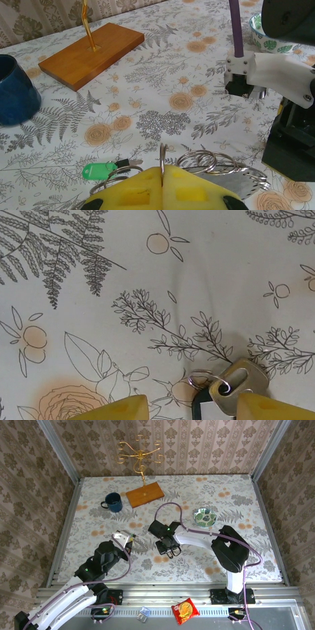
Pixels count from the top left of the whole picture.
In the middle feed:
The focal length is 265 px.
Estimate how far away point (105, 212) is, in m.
0.099
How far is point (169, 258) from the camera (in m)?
0.102
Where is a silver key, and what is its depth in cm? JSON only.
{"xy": [242, 386], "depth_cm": 11.1}
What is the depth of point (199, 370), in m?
0.114
